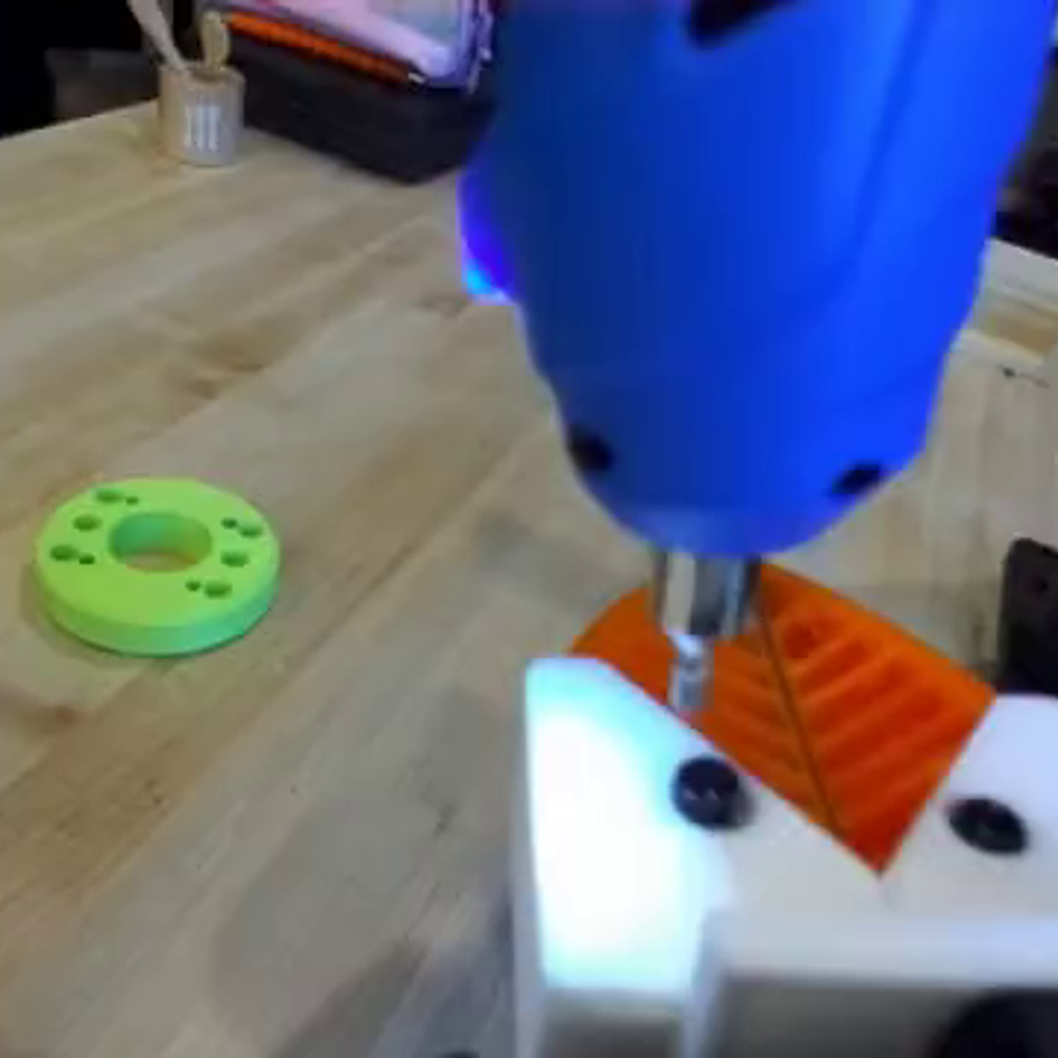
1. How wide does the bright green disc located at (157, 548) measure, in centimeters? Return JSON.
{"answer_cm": 8.7}
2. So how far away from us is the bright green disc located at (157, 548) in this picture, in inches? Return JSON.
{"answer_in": 17.0}
